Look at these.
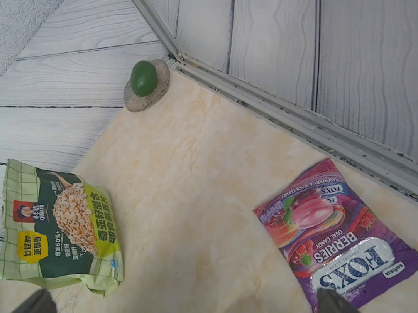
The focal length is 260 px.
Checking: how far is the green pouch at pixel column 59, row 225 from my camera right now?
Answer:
Approximately 40.3 centimeters.
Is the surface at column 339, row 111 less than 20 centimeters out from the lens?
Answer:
No.
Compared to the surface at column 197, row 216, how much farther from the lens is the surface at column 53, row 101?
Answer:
Approximately 14.9 centimeters.
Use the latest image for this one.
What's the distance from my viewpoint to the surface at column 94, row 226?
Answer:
Approximately 44.2 centimeters.
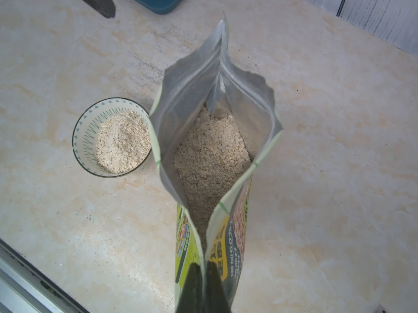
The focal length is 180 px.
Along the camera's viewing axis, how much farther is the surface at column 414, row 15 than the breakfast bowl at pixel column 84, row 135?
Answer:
Approximately 9.8 centimeters.
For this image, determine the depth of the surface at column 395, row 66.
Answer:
Approximately 36.9 centimeters.
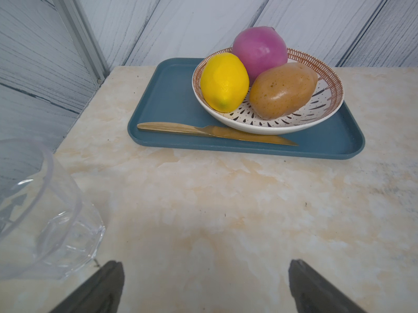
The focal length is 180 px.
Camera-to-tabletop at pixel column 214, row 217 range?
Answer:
Approximately 17.7 centimeters.
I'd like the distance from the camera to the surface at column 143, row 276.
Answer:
Approximately 14.2 centimeters.
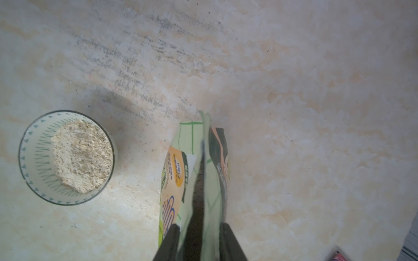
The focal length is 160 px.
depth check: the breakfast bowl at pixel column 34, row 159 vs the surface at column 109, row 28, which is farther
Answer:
The surface at column 109, row 28.
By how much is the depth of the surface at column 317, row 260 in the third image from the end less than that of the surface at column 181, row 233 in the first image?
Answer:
17.6 centimeters.
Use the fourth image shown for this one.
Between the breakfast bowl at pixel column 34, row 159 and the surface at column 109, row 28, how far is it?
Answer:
Approximately 21.1 centimeters.
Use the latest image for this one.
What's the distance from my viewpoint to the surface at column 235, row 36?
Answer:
Approximately 27.5 centimeters.
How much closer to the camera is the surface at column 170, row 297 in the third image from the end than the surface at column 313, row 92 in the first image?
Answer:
17.2 centimeters.
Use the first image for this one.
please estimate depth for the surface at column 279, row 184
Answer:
Approximately 40.3 centimeters.
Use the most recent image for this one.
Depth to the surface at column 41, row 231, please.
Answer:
Approximately 24.4 centimeters.
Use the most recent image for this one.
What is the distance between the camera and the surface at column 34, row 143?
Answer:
Approximately 19.2 centimeters.
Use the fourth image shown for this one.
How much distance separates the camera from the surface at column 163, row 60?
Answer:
Approximately 26.4 centimeters.
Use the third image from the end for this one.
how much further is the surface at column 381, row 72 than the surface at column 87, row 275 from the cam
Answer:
Approximately 11.0 centimeters.
